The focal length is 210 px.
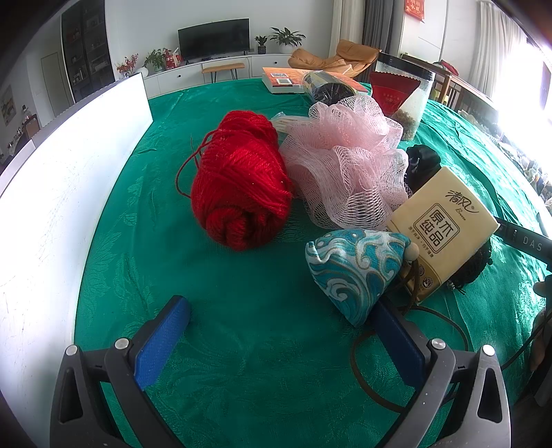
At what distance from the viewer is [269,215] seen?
0.109 meters

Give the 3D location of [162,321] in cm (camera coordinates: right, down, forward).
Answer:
(-5.3, 3.9, 8.0)

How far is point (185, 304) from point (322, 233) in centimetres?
9.7

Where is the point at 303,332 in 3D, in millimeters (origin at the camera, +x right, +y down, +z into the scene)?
(13, 51, 105)

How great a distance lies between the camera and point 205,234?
0.142 metres

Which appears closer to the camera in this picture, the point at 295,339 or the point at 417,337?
the point at 417,337

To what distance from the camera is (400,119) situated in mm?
222

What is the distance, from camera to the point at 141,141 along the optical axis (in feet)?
0.788

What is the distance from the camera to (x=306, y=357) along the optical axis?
9.6 cm

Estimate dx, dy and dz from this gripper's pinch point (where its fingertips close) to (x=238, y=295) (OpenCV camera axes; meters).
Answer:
(-0.023, -0.001, -0.014)

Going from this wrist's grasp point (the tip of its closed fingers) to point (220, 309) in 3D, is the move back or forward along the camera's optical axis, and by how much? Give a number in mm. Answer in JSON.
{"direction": "back", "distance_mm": 19}

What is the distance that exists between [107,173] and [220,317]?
0.650ft

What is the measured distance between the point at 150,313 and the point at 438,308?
0.186 meters

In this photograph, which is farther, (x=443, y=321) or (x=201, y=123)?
(x=201, y=123)

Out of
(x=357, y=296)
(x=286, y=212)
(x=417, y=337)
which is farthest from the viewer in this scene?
(x=286, y=212)

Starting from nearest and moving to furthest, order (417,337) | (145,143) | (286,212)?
1. (417,337)
2. (286,212)
3. (145,143)

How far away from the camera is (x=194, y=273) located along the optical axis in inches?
4.88

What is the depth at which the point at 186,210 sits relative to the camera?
15.5cm

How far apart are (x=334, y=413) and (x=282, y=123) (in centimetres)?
25.6

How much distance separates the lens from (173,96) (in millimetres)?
376

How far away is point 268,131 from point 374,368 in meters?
0.161

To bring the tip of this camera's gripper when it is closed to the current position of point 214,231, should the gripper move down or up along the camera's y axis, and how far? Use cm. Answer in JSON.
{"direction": "up", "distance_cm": 3.8}

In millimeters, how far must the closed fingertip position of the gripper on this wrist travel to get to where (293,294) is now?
15

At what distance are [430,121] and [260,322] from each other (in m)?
0.513

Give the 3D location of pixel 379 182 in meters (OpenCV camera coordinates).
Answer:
(0.056, -0.031, 0.108)

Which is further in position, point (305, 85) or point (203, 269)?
point (305, 85)

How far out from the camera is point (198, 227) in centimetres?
14.5
